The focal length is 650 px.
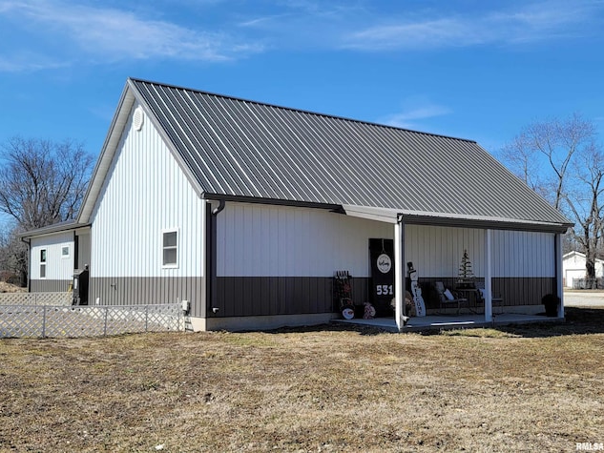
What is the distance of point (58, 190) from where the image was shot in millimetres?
48611

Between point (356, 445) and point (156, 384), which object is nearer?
point (356, 445)

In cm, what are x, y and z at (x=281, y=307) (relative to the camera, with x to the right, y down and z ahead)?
(-46, 178, 1427)

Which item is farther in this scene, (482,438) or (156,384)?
(156,384)

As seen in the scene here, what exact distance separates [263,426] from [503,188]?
15976 millimetres

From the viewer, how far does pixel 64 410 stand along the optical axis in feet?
21.2

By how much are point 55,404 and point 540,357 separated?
7.27 meters

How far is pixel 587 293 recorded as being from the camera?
134 ft

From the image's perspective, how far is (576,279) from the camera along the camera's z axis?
53.0m

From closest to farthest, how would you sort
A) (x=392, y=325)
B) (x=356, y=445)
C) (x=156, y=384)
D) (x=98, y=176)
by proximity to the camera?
(x=356, y=445)
(x=156, y=384)
(x=392, y=325)
(x=98, y=176)

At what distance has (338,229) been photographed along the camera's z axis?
50.2 feet

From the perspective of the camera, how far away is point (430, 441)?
5.42 m

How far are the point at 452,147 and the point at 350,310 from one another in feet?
30.4

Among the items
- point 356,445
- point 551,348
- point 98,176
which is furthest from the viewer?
point 98,176

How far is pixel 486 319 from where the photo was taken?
49.3 ft

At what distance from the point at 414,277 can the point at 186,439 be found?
37.5ft

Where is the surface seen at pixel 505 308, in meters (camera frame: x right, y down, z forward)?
(5.71, 2.30, 18.21)

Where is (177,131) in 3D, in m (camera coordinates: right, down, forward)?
(-2.87, -2.21, 14.97)

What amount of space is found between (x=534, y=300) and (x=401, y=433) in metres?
14.6

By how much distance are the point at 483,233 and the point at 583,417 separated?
1226 centimetres

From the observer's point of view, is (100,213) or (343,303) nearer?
(343,303)

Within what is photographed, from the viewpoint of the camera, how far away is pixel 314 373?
8.55 m

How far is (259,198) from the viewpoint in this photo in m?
13.6
